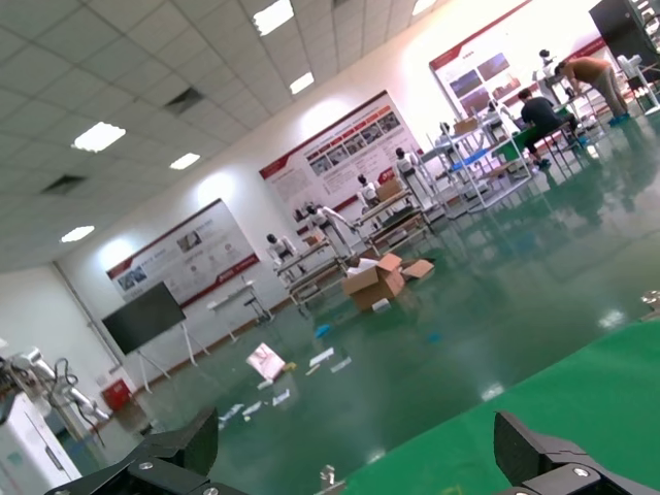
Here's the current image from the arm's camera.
Seen from the camera, the spot at pixel (438,99) lies at a depth of 6.95m.
The distance from the camera to the spot at pixel (549,278) exceeds that to the spot at pixel (576,338) by 0.74m.
The direct distance between the spot at pixel (238,127) and the spot at pixel (101,223) works out to 3.24m.
The z-distance from the camera to the spot at pixel (238,127) is 7.06m.
The spot at pixel (491,67) and the spot at pixel (438,99) are 0.96m apart.
The spot at pixel (101,223) is at a depth of 7.61m.
